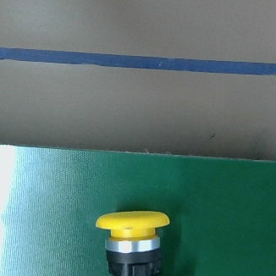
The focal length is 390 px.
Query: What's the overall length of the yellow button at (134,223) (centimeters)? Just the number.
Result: 3.9
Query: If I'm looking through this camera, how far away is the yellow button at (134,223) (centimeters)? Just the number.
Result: 20.9
